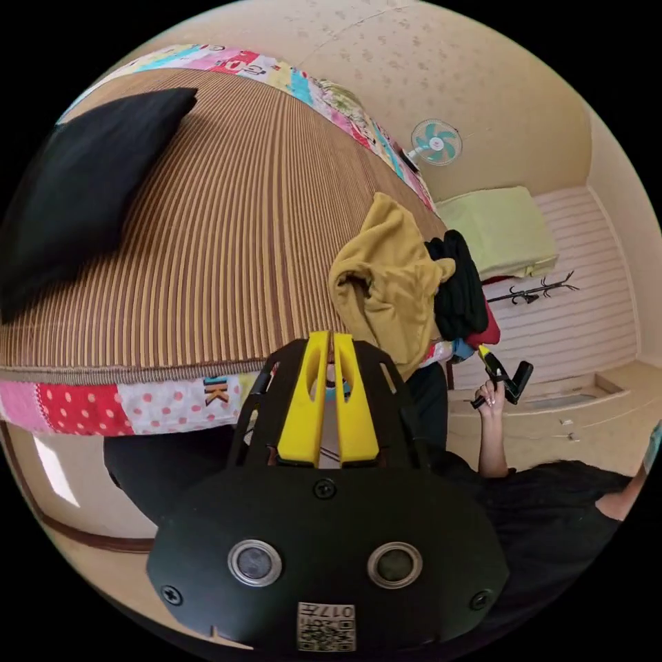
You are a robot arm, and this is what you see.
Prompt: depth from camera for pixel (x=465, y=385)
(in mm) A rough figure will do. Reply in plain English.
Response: The camera is separated from pixel (x=465, y=385) by 2508 millimeters.

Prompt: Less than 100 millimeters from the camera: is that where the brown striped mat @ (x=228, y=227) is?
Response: nope

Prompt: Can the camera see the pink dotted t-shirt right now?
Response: nope

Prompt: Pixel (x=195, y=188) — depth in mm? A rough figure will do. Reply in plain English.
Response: The range from the camera to pixel (x=195, y=188) is 176 millimeters.

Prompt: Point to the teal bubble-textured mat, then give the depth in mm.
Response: This image doesn't seem to have a teal bubble-textured mat in it.

